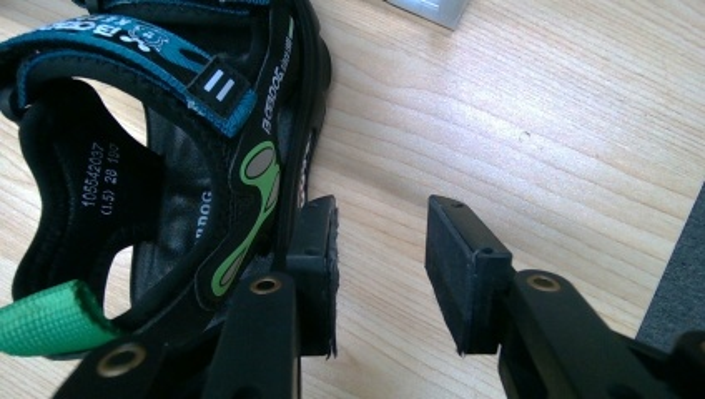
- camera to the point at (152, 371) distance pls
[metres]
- It's 0.052 m away.
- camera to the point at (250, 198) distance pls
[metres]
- It's 0.117 m away.
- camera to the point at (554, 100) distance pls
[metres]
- It's 0.167 m away.
